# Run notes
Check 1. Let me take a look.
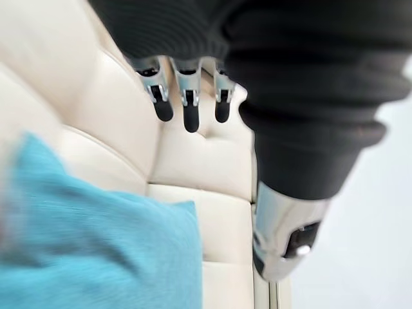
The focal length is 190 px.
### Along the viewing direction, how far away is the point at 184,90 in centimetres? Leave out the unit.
15.7

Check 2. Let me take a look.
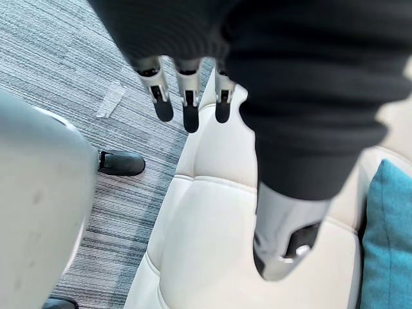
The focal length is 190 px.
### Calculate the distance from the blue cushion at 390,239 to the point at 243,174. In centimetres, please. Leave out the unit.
25.7

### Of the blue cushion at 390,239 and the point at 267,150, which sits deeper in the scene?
blue cushion at 390,239

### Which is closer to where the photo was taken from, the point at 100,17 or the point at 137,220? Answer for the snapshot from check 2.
point at 100,17

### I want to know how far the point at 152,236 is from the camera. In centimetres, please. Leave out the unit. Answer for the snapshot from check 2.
46.1

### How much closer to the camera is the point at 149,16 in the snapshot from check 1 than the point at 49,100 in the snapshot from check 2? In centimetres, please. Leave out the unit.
45.0

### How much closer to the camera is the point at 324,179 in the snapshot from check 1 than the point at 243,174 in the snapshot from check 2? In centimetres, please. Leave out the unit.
23.0

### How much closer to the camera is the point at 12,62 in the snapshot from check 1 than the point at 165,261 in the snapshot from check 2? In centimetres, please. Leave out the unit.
9.6

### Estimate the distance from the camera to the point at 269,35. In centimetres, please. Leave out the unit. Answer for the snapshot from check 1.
4.7

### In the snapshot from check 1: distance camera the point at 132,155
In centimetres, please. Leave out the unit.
51.1

